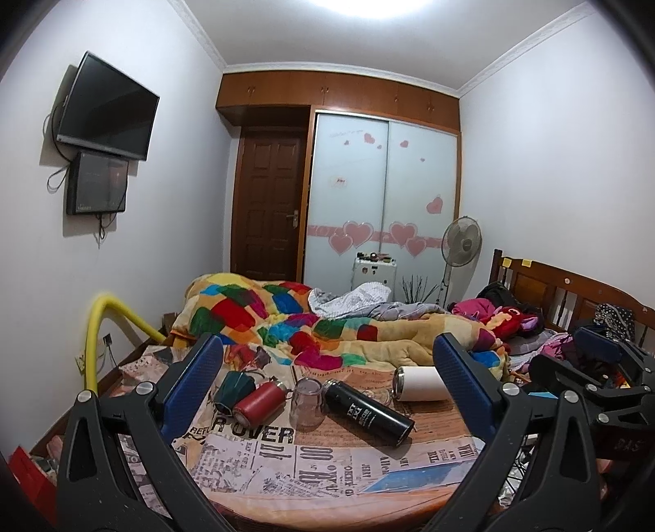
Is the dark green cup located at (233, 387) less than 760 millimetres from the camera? yep
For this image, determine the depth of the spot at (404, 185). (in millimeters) The depth is 2305 millimetres.
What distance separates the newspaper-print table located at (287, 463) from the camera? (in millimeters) Estimated at 337 millimetres.
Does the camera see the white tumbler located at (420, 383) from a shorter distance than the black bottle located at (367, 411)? nope
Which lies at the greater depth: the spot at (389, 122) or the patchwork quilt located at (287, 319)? The more distant is the spot at (389, 122).
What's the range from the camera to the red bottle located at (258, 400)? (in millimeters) Around 432 millimetres.
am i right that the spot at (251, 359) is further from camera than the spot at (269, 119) nope
